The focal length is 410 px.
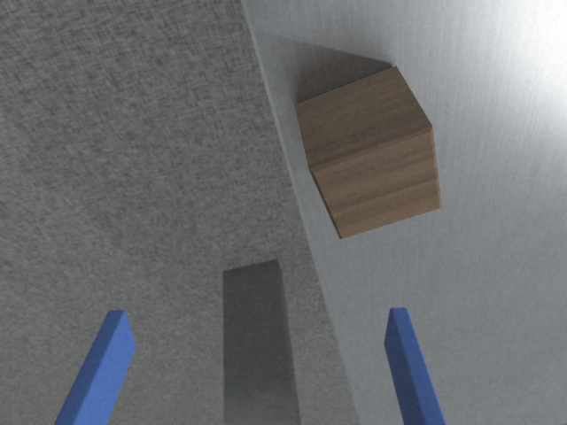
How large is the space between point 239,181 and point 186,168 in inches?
7.63

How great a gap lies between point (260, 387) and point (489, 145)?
1435 mm

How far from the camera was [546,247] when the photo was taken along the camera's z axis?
0.325 metres

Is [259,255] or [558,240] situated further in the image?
[259,255]

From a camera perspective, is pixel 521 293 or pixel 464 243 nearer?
pixel 464 243

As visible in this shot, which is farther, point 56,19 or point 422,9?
point 56,19

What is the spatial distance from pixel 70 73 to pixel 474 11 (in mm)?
1198

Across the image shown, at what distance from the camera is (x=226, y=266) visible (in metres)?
1.854

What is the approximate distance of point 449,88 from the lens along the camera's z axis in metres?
0.208

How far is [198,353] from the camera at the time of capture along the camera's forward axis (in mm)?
2467

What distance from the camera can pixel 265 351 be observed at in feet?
5.165

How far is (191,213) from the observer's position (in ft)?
5.199

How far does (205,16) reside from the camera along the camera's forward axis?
1.059 meters

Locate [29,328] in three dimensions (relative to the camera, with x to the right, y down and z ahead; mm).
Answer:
(-1274, 585, 2065)

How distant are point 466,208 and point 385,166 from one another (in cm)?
13.5

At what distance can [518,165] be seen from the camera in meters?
0.254

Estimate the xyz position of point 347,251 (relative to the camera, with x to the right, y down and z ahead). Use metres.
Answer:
(0.047, 0.029, 0.301)

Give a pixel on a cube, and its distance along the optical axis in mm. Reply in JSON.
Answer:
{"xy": [370, 152], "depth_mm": 166}
